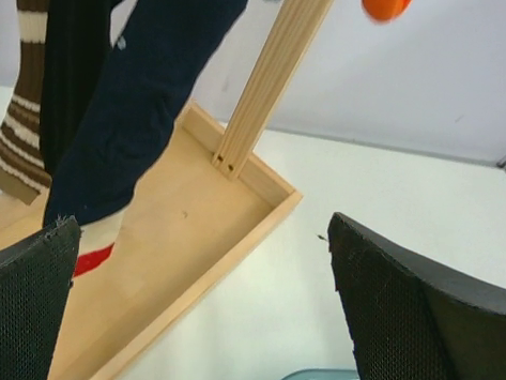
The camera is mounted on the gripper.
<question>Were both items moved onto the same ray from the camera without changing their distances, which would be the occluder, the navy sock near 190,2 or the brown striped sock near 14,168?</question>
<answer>the navy sock</answer>
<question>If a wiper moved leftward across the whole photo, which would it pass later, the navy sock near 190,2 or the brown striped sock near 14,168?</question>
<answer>the brown striped sock</answer>
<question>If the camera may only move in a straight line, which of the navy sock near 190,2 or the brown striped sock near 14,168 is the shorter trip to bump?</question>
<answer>the navy sock</answer>
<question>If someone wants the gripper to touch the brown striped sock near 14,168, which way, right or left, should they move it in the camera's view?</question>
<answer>left</answer>
